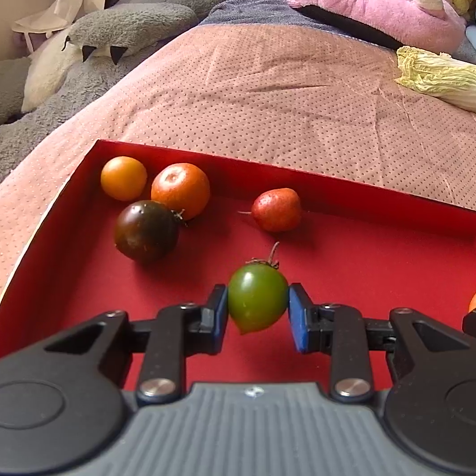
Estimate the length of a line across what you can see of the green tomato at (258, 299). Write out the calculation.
Real span: about 3.0 cm
Endpoints: (258, 262), (258, 331)
Apparent span = 331 - 262 = 69 px
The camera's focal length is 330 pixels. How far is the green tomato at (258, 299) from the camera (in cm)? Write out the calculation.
Depth = focal length * real span / apparent span = 330 * 3.0 / 69 = 14.3 cm
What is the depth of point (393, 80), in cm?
44.5
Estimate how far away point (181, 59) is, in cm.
38.1
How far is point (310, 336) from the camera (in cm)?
10.0
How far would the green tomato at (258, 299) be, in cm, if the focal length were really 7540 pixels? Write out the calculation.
Depth = focal length * real span / apparent span = 7540 * 3.0 / 69 = 327.8 cm
